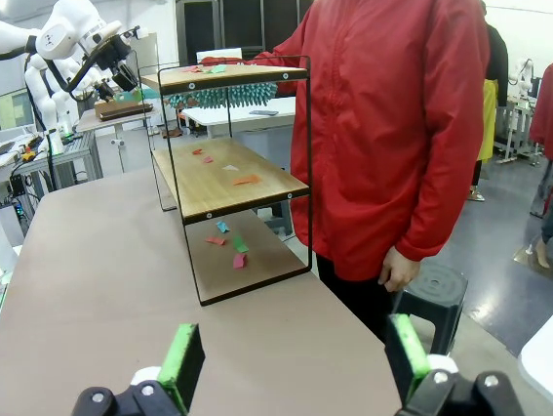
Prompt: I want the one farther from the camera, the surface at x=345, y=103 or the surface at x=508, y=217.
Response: the surface at x=508, y=217

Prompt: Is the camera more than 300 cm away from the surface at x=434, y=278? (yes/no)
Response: no

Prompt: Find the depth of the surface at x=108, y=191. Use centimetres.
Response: roughly 101 cm

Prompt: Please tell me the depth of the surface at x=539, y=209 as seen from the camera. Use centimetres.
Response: roughly 222 cm

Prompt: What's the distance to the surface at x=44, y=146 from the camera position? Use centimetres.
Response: roughly 212 cm

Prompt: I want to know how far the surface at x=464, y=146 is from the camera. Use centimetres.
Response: roughly 49 cm

